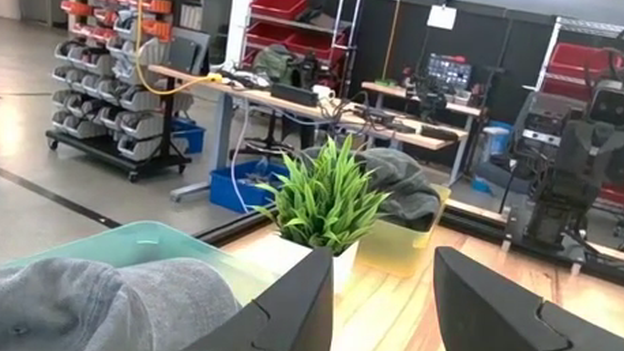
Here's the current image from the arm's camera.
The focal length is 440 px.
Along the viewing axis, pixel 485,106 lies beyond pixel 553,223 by 3.30 metres.
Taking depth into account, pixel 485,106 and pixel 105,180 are 3.18 metres apart.
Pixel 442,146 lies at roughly 1.95 metres from the camera.
